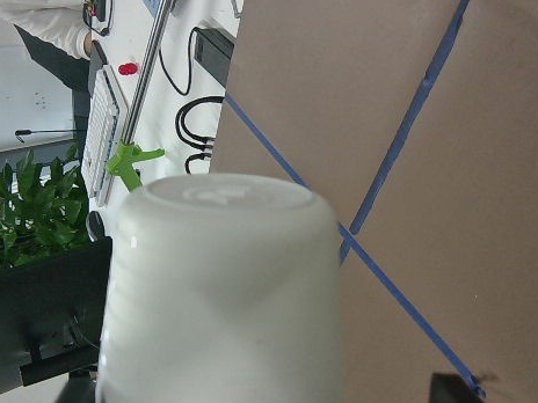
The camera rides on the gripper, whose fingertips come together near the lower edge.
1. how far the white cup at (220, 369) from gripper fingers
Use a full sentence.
The Euclidean distance from the gripper fingertips to the white cup at (220, 369) is 4.6 centimeters.
